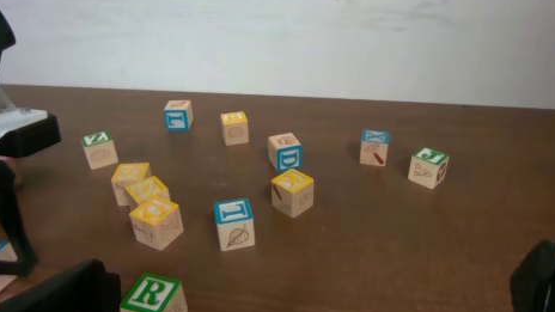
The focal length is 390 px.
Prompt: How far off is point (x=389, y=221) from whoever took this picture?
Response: 0.364 metres.

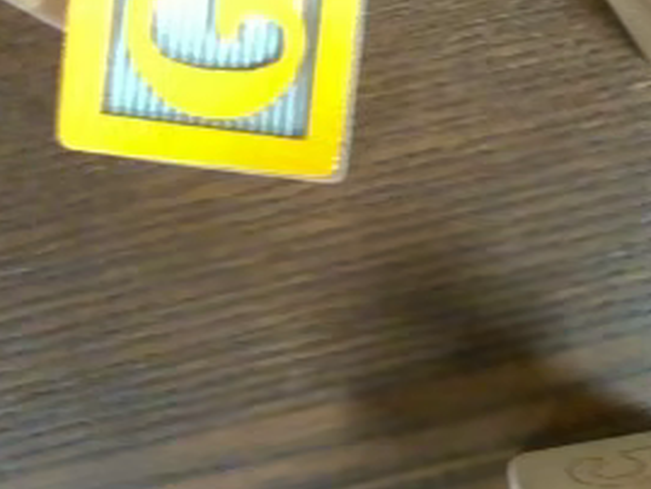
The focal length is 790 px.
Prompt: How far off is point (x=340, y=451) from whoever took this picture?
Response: 0.125 metres.

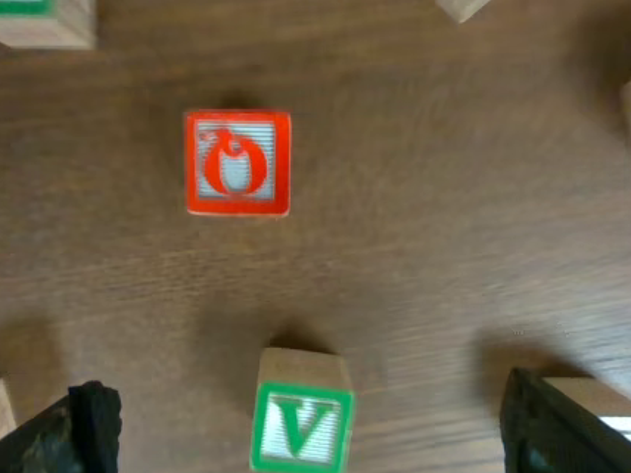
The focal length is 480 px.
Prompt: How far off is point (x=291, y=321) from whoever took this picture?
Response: 0.182 metres.

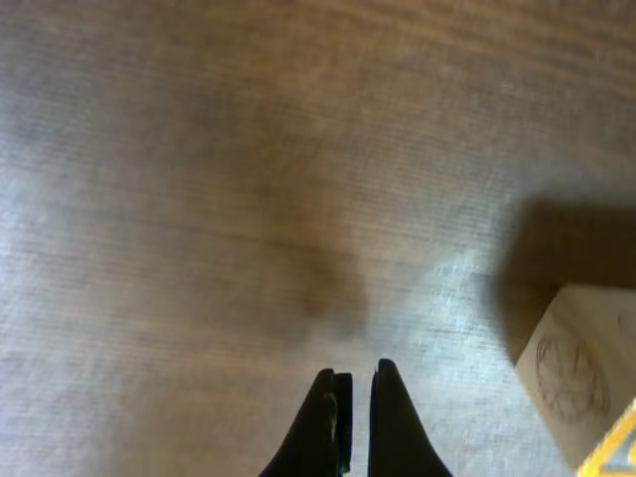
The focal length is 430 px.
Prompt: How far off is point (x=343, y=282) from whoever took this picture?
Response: 0.095 metres.

